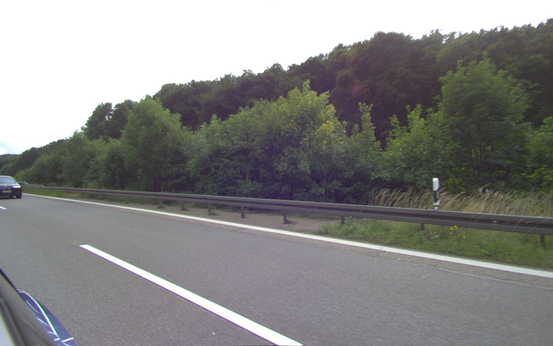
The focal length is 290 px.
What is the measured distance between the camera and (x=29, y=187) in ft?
104

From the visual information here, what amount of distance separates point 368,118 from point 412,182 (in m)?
3.98

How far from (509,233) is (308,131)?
893cm

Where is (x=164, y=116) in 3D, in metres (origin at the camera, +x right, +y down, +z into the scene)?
(-7.14, -3.56, 18.99)

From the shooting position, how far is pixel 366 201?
514 inches

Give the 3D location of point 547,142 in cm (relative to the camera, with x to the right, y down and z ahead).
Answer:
(1096, -115, 1143)

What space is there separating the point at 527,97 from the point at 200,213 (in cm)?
1376

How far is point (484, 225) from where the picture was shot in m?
5.42

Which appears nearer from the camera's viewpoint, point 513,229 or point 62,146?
point 513,229

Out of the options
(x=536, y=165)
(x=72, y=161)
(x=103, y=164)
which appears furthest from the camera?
(x=72, y=161)

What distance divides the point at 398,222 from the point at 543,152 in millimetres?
9131

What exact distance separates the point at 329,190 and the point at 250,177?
4.04 meters

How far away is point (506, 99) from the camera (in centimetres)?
1125

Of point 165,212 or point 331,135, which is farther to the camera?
point 331,135

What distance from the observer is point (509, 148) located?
12.5 m

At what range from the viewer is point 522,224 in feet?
16.6

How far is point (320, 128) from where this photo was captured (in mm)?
12710

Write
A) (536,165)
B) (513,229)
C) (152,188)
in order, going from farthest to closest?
(152,188), (536,165), (513,229)

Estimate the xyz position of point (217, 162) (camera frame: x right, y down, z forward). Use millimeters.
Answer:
(-2941, -488, 15593)

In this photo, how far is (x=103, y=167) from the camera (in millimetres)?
20950

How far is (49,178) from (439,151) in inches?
1396

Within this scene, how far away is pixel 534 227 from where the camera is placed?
4.95m

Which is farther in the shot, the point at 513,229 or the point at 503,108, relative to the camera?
the point at 503,108
